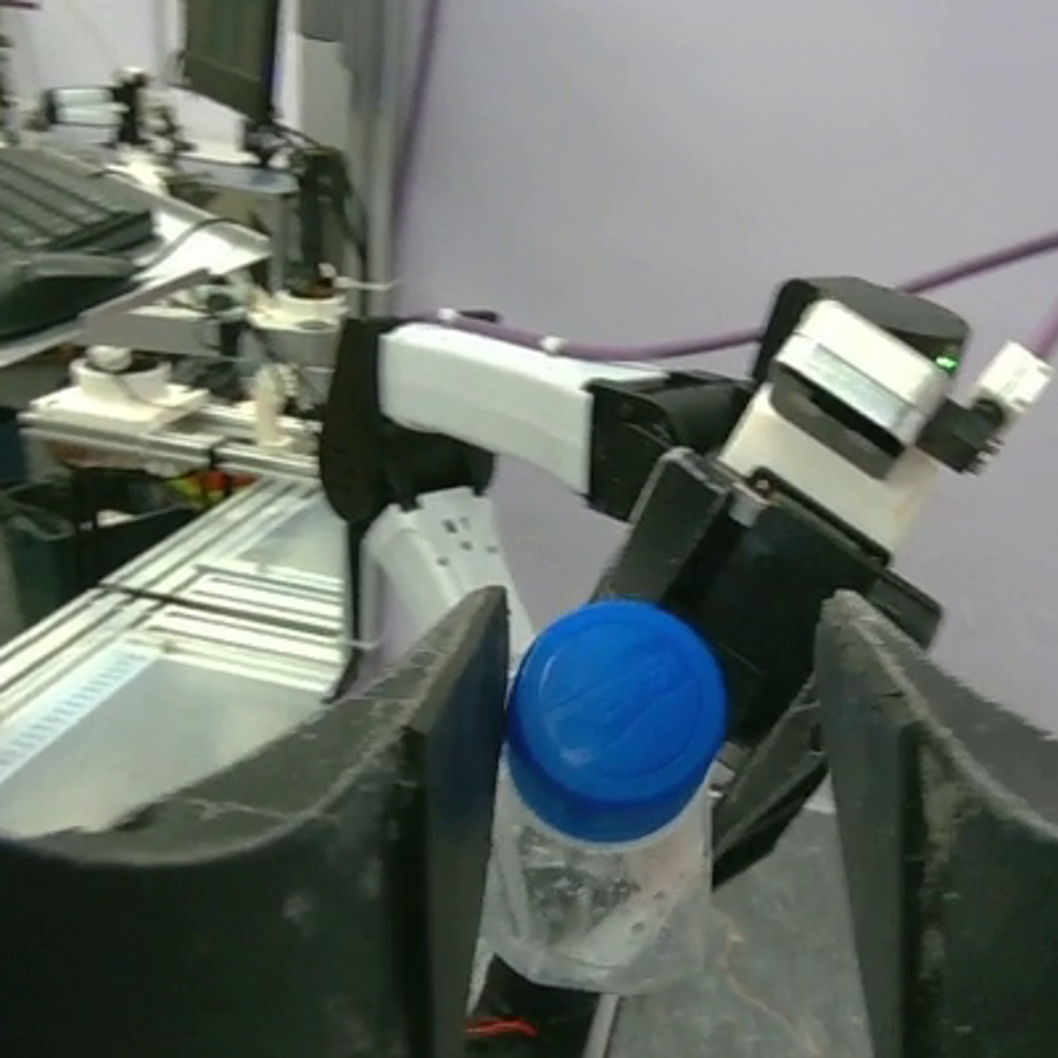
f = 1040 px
1. Need depth of the blue cap at pixel (616,711) from the camera.
5.3 in
2. Judging by the image, how wide do you think the blue cap at pixel (616,711) is?
1.1 in
